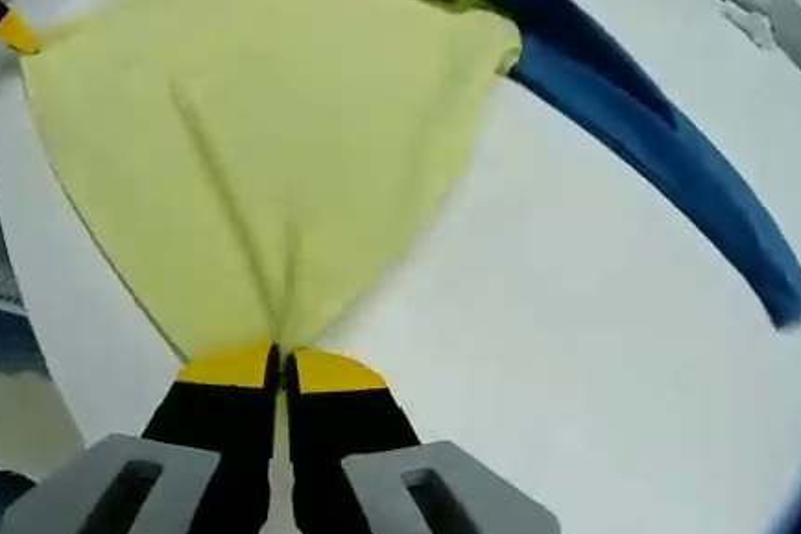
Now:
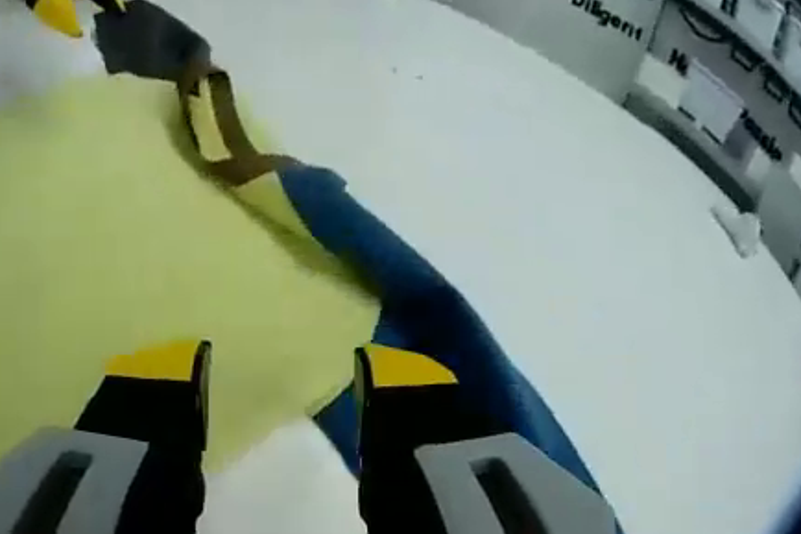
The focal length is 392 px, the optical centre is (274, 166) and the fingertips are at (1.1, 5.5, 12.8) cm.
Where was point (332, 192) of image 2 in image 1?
out of view
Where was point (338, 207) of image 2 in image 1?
out of view
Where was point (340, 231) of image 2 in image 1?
out of view
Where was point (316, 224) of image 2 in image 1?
out of view
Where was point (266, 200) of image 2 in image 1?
out of view
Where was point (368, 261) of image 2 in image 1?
out of view
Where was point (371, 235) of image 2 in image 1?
out of view
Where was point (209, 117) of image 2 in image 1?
out of view
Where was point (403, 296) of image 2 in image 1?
[530, 6]
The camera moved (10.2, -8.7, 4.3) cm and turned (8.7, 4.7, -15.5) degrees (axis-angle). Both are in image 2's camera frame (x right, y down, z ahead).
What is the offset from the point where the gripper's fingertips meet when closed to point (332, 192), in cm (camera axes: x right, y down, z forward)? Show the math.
Match in image 1: out of view, so can't triangulate
Depth ≈ 21.2 cm
Right of the camera = (x - centre x) × depth / focal length = (332 - 274) × 21.2 / 392 = 3.1 cm
Down from the camera = (y - centre y) × depth / focal length = (192 - 166) × 21.2 / 392 = 1.4 cm
Offset = (right, down, depth) - fingertips = (3.1, 1.4, 21.2) - (1.1, 5.5, 12.8) = (2.0, -4.1, 8.4) cm
Would the fingertips close on that exact spot? no
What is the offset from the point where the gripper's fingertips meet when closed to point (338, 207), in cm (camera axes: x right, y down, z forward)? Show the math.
Match in image 1: out of view, so can't triangulate
Depth ≈ 20.6 cm
Right of the camera = (x - centre x) × depth / focal length = (338 - 274) × 20.6 / 392 = 3.4 cm
Down from the camera = (y - centre y) × depth / focal length = (207 - 166) × 20.6 / 392 = 2.2 cm
Offset = (right, down, depth) - fingertips = (3.4, 2.2, 20.6) - (1.1, 5.5, 12.8) = (2.3, -3.3, 7.8) cm
Would the fingertips close on that exact spot? no
